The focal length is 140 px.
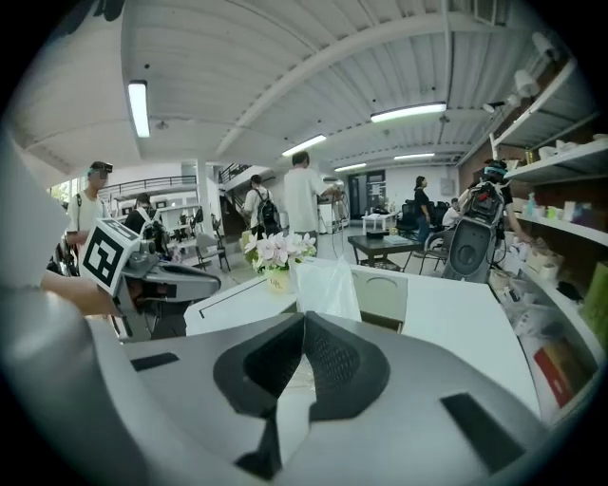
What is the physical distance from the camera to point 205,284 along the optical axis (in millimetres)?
178

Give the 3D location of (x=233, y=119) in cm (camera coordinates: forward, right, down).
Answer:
(202.2, -133.7, -232.1)

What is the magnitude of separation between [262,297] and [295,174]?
1303mm

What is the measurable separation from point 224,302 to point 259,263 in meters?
0.19

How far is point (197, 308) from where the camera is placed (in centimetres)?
35.9

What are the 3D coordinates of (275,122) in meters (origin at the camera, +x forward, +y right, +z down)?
(2.388, -0.606, -2.446)

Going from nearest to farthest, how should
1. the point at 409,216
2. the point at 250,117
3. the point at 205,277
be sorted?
the point at 205,277, the point at 250,117, the point at 409,216

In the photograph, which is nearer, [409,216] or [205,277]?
[205,277]

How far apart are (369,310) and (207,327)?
0.39 m

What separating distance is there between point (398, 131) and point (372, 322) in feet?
14.25

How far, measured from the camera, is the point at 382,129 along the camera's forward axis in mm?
2660

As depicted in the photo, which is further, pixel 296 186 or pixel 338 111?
pixel 338 111

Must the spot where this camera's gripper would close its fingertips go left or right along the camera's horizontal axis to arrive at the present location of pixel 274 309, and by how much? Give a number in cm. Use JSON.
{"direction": "left", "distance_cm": 7.7}

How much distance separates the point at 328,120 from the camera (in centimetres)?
242.2

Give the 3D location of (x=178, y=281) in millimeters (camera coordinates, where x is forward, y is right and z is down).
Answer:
(147, -164, 49)

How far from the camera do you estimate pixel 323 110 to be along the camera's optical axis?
2093 mm

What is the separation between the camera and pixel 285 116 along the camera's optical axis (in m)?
2.20

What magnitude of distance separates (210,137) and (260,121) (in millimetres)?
1224

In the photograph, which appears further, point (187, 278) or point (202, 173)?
point (202, 173)

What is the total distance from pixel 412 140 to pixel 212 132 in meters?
5.07

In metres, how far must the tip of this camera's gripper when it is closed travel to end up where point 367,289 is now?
0.29

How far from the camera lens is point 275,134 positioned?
2.85 metres

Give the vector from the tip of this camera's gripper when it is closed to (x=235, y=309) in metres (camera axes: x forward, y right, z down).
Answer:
(0.260, -0.192, 0.137)

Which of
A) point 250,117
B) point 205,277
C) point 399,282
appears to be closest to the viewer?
point 205,277

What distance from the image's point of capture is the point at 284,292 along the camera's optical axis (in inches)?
17.06

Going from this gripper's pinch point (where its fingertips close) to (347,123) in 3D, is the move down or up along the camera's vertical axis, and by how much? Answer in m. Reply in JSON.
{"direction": "up", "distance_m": 2.672}

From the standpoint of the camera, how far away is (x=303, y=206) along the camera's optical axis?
4.645ft
